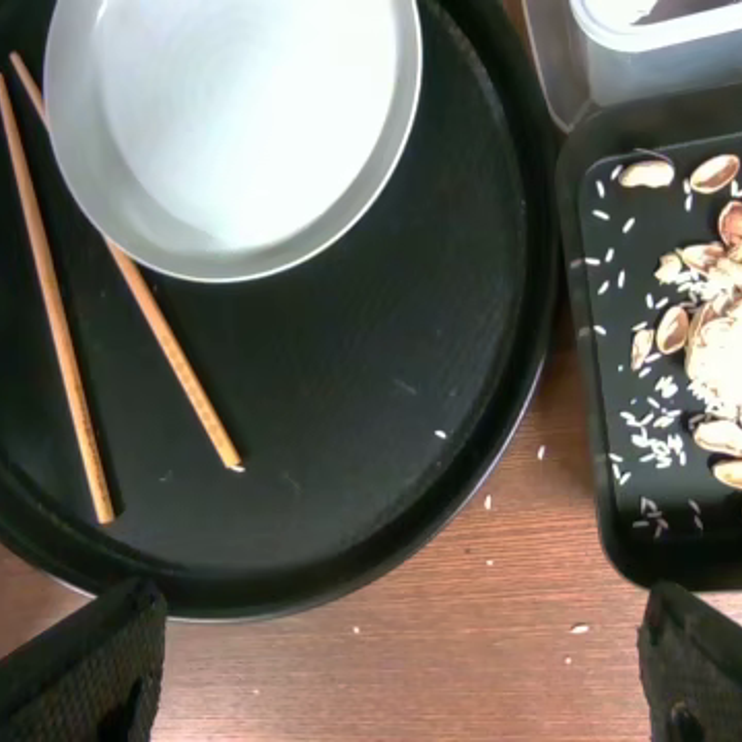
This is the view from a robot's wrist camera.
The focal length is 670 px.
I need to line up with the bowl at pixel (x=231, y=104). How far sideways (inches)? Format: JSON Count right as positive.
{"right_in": -3.3}
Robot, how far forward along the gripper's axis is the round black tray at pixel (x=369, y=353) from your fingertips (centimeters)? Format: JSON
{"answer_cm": 21.9}
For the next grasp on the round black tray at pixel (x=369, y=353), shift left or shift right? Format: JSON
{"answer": "left"}
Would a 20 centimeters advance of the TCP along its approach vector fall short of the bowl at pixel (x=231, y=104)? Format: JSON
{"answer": true}
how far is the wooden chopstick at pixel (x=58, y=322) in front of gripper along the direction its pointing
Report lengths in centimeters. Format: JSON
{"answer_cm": 25.5}
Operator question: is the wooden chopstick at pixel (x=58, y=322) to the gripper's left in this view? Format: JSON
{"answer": true}
